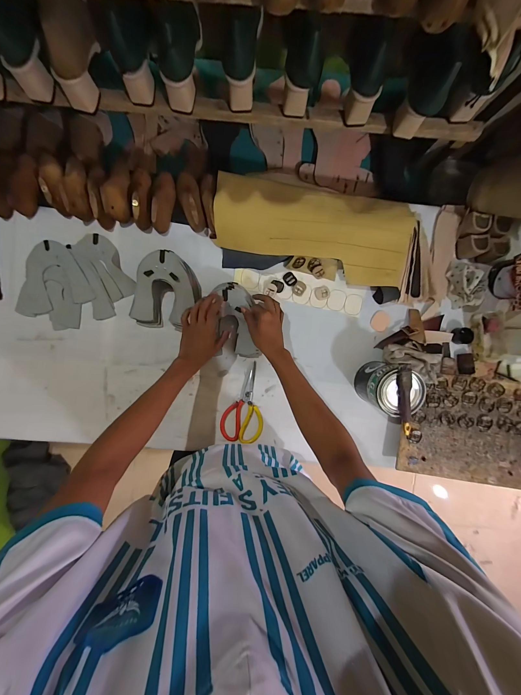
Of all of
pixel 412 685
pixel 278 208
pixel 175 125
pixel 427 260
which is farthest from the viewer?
pixel 175 125

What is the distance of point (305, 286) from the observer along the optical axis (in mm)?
662

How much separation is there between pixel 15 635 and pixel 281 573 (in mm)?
194

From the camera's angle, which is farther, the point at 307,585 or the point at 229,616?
the point at 307,585

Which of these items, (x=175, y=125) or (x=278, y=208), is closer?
(x=278, y=208)

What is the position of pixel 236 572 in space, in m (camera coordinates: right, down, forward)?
(-0.021, 0.199, 0.218)

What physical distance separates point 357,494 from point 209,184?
27.19 inches

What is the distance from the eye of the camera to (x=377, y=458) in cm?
69.3

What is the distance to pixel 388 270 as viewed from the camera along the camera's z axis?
64.7 cm

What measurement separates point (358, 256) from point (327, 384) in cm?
32.7

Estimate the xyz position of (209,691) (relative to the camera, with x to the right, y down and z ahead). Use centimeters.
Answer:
(-2.9, 19.5, 13.8)

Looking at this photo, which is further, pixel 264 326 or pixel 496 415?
pixel 496 415

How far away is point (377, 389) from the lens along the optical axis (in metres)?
0.565

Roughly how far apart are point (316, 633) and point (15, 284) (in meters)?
0.880

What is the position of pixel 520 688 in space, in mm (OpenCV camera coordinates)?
(144, 189, 139)

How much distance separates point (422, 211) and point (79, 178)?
83.7 centimetres

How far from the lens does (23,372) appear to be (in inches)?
25.93

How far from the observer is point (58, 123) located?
707mm

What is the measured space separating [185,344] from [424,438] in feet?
2.063

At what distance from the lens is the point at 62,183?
0.572 metres

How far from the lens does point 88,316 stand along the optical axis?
0.642m

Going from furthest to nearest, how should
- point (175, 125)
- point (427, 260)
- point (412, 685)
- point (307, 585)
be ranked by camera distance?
1. point (175, 125)
2. point (427, 260)
3. point (307, 585)
4. point (412, 685)

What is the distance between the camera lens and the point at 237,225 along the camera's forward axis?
0.606 metres
